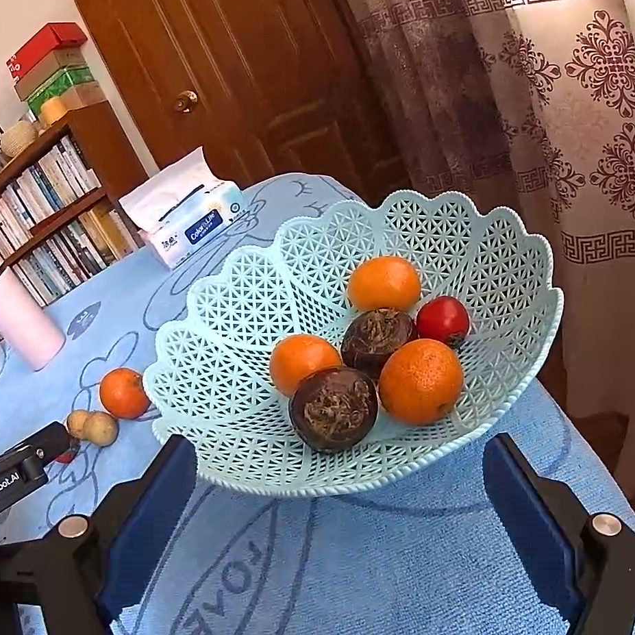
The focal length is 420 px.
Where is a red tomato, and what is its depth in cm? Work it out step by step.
Pixel: (441, 320)
Opposite edges: (419, 311), (469, 327)
Size in the image = √((469 − 419)² + (327 − 311)²) = 52 px
Real size ≈ 2.8 cm
Distance from the camera = focal length × real size / size in the image = 420 × 2.8 / 52 = 22.6 cm
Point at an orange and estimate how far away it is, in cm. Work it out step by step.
Pixel: (422, 375)
Opposite edges: (398, 419), (443, 344)
Size in the image = √((443 − 398)² + (419 − 344)²) = 87 px
Real size ≈ 3.8 cm
Distance from the camera = focal length × real size / size in the image = 420 × 3.8 / 87 = 18.3 cm
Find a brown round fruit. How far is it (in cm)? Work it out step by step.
Pixel: (334, 406)
Opposite edges: (291, 417), (376, 402)
Size in the image = √((376 − 291)² + (417 − 402)²) = 86 px
Real size ≈ 3.9 cm
Distance from the camera = focal length × real size / size in the image = 420 × 3.9 / 86 = 19.0 cm
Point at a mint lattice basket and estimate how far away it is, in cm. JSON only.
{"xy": [209, 381], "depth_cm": 23.3}
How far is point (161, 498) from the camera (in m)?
0.089
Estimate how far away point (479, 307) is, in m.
0.225
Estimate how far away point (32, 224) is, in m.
1.174
